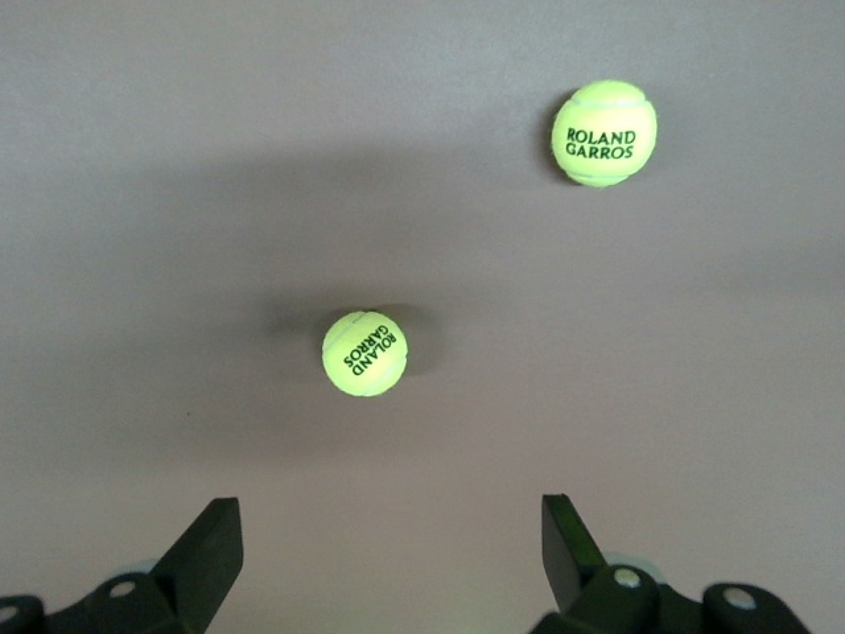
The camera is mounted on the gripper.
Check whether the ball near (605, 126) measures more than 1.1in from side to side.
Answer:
Yes.
